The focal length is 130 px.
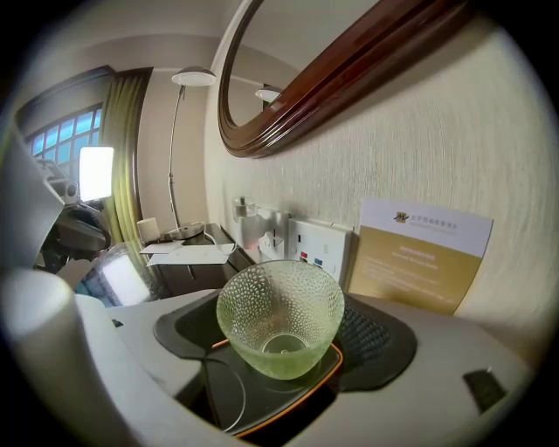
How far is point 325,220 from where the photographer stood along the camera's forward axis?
0.137m

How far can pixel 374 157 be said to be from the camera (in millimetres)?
86

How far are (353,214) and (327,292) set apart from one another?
7.2 centimetres

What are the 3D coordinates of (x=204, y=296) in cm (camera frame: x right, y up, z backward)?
(-4.8, -4.3, -6.9)

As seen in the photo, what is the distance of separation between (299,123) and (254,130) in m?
0.099

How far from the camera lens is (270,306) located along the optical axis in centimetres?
9.2

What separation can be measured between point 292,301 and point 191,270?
29.7 cm

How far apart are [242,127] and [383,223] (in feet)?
0.957

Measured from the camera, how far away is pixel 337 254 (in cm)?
12.5

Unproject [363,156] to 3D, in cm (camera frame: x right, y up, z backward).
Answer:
(6.8, 5.8, -9.3)

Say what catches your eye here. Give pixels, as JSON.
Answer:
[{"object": "green dimpled glass cup", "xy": [280, 306]}, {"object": "gold leaflet", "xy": [420, 257]}]

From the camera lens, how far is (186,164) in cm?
94.0

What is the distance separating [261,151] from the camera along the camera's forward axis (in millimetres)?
188

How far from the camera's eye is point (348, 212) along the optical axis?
115 mm

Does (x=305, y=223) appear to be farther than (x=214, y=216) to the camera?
No

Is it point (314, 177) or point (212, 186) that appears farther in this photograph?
point (212, 186)

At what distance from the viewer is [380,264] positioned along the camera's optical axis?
9.5cm

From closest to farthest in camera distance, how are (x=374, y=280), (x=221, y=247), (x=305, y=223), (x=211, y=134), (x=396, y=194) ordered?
1. (x=396, y=194)
2. (x=374, y=280)
3. (x=305, y=223)
4. (x=221, y=247)
5. (x=211, y=134)
